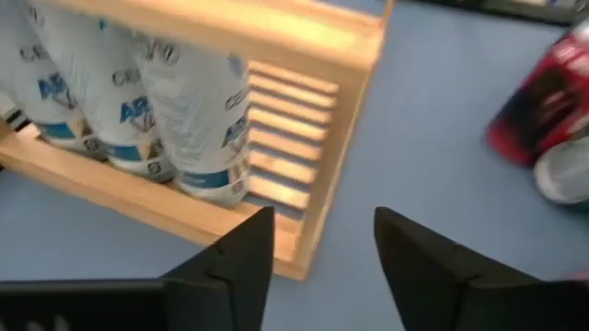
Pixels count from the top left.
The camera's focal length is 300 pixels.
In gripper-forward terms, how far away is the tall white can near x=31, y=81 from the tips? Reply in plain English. Along the tool axis, the tall white can near x=31, y=81 sits beyond the tool tip by 3.4 inches.
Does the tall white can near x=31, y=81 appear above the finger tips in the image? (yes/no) Yes.
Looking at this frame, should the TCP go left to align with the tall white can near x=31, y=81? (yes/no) Yes
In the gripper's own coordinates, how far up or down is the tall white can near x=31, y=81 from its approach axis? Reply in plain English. The up/down move of the end effector in its own frame that lines it up with the tall white can near x=31, y=81 is 1.7 inches up.
